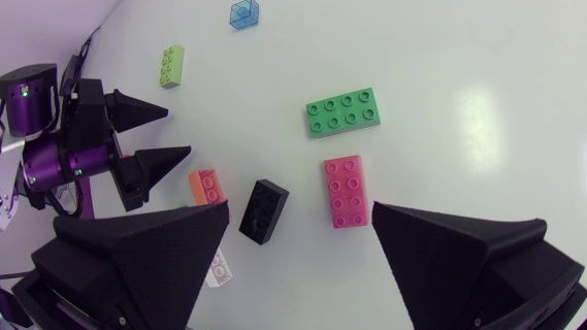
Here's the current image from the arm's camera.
To grasp the long green plastic brick seen at (340, 113), what opening width is needed? Tell me briefly. It measures about 3.2 cm.
Who's closer to the camera, the small blue brick seen at (245, 10) or the long green plastic brick seen at (340, 113)? Tell me briefly. Looks like the long green plastic brick.
Longest visible extent of the long green plastic brick seen at (340, 113)? Tell me briefly. 6.2 cm end to end.
